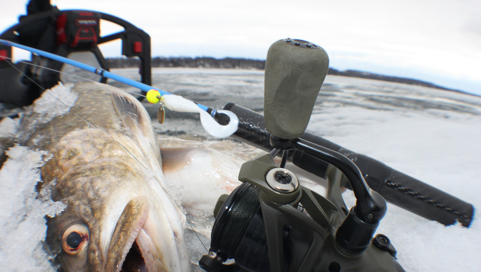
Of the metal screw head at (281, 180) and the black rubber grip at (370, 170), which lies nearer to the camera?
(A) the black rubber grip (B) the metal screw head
(B)

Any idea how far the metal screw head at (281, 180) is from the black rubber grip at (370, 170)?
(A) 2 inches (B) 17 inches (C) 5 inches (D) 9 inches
(C)

